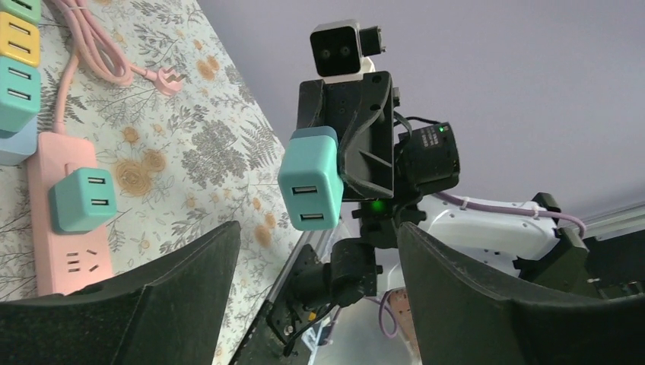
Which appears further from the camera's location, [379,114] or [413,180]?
[413,180]

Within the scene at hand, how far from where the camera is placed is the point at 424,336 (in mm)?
111

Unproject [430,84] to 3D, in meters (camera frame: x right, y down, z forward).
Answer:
(0.213, -0.206, 0.657)

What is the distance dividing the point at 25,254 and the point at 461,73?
68.8 cm

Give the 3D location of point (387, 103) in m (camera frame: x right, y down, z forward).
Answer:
(0.049, -0.064, 0.256)

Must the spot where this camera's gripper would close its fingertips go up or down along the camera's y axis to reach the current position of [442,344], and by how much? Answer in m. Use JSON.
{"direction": "down", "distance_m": 0.027}

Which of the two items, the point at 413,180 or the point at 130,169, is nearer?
the point at 413,180

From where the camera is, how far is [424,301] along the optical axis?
110 mm

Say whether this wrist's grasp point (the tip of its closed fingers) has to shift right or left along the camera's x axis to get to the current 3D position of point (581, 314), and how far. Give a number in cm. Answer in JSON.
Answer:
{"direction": "right", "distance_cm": 3.7}

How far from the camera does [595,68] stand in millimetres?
584

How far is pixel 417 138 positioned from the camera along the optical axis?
32.6 centimetres

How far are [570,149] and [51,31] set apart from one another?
855 mm

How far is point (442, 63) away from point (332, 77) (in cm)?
42.5

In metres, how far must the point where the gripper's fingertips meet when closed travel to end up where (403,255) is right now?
0.039

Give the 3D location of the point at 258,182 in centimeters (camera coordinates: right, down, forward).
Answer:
(-11.6, -0.6, 58.2)

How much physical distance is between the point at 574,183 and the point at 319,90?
26.76 inches

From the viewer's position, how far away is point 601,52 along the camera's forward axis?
572 millimetres

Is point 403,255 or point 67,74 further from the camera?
point 67,74

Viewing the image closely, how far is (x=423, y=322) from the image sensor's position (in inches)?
4.35

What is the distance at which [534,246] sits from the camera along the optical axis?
400 millimetres

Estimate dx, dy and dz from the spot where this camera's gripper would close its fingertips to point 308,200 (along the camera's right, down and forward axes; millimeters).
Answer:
(-6, -11, 17)

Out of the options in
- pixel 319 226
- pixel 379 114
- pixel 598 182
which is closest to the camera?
pixel 319 226

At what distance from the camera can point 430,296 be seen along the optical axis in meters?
0.104

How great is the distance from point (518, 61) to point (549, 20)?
76mm

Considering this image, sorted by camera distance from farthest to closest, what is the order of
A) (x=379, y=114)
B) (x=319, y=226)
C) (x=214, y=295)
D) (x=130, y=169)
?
(x=130, y=169) > (x=379, y=114) > (x=319, y=226) > (x=214, y=295)

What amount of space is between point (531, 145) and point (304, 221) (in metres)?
0.667

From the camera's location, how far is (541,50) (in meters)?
0.590
